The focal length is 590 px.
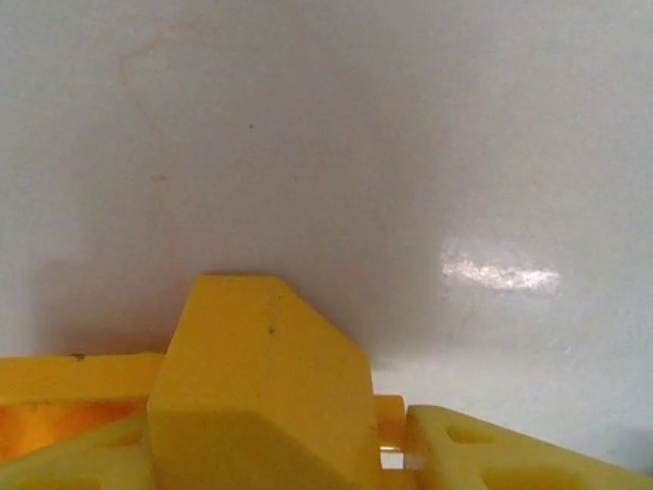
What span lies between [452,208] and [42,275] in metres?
0.068

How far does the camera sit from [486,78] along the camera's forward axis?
88 millimetres

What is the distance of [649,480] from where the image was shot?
7.1 centimetres

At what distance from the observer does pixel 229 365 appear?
0.254 ft

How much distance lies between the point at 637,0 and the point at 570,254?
1.61 inches

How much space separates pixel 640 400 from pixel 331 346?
0.217 ft

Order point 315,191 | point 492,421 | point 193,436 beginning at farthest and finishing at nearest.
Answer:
point 492,421 > point 315,191 > point 193,436

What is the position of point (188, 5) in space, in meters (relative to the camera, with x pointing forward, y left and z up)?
(0.079, 0.019, 0.033)

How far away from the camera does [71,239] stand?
3.64 inches

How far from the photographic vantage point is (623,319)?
111mm

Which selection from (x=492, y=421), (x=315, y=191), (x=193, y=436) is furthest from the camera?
(x=492, y=421)

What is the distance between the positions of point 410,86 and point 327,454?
0.053 m

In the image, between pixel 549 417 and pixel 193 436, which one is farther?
pixel 549 417

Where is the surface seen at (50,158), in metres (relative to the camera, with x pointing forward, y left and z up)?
(0.086, 0.042, 0.013)

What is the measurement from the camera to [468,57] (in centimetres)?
8.7

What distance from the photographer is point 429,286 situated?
0.339ft

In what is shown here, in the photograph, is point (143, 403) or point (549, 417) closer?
point (143, 403)

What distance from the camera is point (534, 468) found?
0.074 m

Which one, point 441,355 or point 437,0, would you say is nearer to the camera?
point 437,0

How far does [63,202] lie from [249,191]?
0.095ft

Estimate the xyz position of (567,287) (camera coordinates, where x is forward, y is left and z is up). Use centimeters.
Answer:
(10.7, -4.2, -0.7)

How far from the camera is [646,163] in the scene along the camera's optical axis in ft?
0.320

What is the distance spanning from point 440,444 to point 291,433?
0.066 ft
